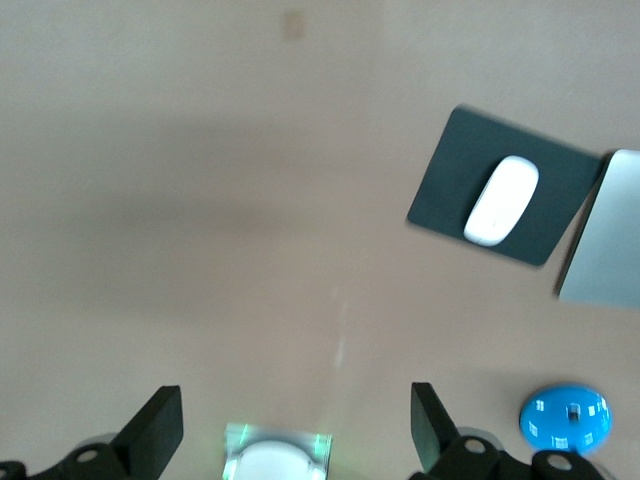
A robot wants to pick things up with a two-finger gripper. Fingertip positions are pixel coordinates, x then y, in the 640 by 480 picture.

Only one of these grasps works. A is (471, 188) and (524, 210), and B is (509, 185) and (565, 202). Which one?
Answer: A

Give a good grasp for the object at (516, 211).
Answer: [[464, 194], [513, 231]]

